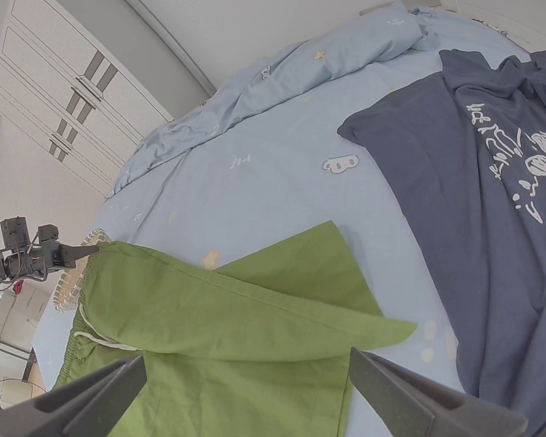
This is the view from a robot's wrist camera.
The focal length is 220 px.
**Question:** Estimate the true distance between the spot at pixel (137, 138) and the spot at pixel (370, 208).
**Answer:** ~169.5cm

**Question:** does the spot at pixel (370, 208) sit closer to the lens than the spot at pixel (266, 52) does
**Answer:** Yes

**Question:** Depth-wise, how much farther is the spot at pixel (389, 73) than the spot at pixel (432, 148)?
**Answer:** ~17.4cm

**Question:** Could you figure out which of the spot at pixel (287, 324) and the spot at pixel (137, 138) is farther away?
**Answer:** The spot at pixel (137, 138)

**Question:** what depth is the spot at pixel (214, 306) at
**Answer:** ~22.4cm

